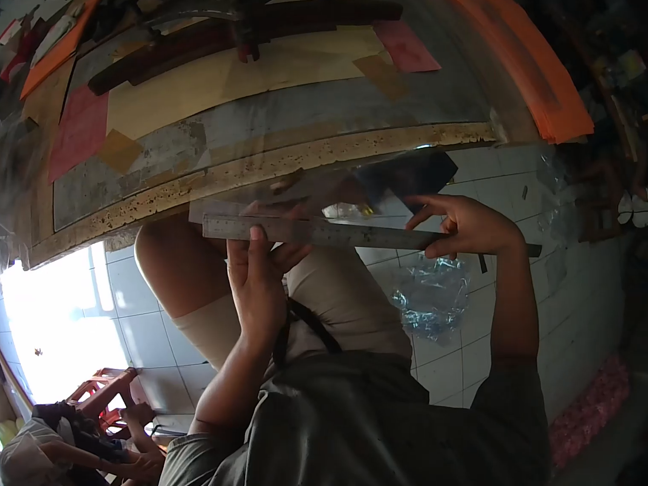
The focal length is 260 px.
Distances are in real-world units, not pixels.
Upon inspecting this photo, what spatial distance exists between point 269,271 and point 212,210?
98 mm

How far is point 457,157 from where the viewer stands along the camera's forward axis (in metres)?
1.28

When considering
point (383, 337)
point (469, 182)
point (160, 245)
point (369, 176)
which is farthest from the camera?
point (469, 182)

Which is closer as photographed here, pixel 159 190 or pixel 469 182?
pixel 159 190

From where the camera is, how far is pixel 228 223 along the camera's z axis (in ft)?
0.92

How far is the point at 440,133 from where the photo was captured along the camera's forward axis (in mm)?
325

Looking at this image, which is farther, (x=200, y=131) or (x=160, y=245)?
(x=160, y=245)

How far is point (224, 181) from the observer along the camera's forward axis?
28.6cm

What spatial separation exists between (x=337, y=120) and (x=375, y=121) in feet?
0.17

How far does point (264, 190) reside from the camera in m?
0.29

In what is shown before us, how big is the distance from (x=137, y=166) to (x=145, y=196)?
0.144 feet

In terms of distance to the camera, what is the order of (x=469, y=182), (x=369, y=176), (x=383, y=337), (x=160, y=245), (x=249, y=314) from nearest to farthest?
(x=249, y=314), (x=160, y=245), (x=383, y=337), (x=369, y=176), (x=469, y=182)

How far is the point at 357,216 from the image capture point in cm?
120.2

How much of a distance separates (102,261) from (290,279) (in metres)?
1.21

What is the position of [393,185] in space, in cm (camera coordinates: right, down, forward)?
(33.1, -27.2, 119.5)

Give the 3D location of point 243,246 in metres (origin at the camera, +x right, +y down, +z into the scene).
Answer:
(-0.091, 0.004, 0.291)

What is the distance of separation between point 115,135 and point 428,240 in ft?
1.54

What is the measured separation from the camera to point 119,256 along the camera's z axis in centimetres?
106.1

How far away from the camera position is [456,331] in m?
1.25

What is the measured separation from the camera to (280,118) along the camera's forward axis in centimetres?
29.6

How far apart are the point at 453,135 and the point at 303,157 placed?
0.745ft

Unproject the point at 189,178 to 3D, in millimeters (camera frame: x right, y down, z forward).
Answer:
(-161, -78, 279)
